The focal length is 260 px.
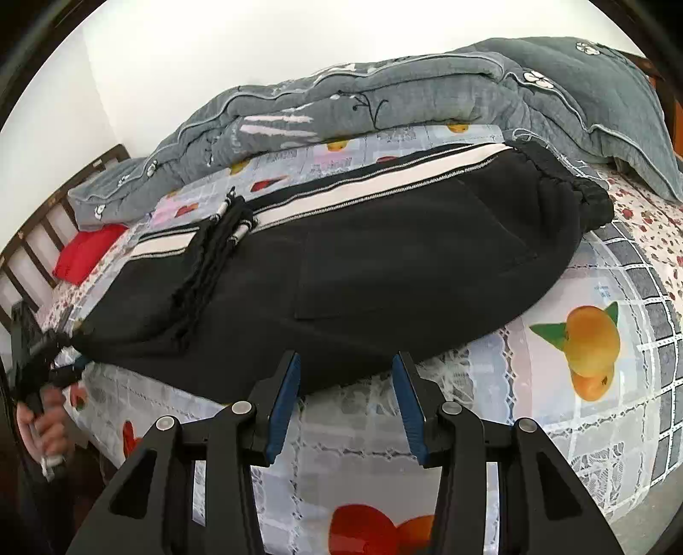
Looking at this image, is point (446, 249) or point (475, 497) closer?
point (475, 497)

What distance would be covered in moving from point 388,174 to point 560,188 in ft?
0.623

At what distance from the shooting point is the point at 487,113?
360 millimetres

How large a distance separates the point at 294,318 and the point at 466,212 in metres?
0.166

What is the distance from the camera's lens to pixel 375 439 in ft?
0.432

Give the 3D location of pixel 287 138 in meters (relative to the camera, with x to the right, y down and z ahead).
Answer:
(-0.122, -0.314, 0.468)

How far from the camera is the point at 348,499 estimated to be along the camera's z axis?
0.387ft

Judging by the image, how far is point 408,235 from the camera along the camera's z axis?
0.203 m

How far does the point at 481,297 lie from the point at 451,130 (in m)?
0.412

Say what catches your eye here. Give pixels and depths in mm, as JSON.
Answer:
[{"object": "grey quilt", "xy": [384, 102], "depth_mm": 394}, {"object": "bed", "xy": [555, 405], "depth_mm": 107}, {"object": "black pants", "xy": [342, 264], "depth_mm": 198}]

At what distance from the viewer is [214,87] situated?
2.071 feet

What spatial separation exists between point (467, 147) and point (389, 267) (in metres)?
0.202

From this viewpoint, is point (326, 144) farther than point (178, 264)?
Yes

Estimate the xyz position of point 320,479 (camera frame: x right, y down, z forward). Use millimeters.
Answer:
(-16, 111, 127)

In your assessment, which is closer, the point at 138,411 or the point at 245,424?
the point at 245,424

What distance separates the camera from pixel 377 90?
0.389 meters

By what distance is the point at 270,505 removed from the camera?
0.403 ft

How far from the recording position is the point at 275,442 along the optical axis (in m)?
0.071
